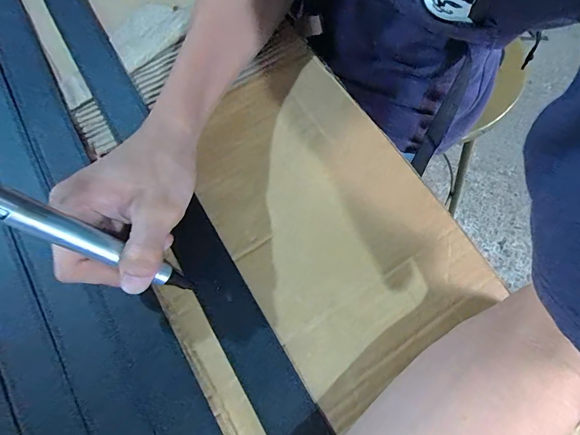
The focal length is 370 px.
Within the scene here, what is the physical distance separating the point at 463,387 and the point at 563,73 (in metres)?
1.161

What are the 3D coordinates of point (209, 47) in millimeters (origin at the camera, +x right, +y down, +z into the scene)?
(-59, -128, 284)

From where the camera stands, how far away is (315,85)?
1.069ft

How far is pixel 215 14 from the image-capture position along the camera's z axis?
29.2 centimetres

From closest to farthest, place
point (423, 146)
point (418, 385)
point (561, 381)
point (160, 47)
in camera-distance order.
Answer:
point (561, 381)
point (418, 385)
point (160, 47)
point (423, 146)

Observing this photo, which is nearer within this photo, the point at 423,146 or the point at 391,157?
the point at 391,157

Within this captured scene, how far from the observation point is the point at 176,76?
10.79 inches

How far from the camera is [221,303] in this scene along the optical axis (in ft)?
0.870

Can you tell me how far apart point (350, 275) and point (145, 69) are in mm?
259

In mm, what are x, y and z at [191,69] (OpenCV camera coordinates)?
(-71, -107, 276)

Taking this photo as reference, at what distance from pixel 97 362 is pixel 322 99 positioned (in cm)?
26.0

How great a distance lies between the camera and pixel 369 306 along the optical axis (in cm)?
25.6

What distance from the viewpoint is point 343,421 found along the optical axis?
0.231m

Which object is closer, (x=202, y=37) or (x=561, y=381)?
(x=561, y=381)

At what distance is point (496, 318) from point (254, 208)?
18.3 cm

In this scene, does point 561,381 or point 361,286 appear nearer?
point 561,381

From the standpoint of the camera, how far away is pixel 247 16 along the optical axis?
0.302 m

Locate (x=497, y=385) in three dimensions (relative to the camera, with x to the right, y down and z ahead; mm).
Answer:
(105, 85, 178)

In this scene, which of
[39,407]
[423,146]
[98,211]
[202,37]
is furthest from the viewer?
[423,146]

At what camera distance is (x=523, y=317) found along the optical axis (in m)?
0.191

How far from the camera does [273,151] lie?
307 mm

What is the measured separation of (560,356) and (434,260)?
0.337 feet

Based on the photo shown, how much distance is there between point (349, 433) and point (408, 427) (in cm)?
4.0
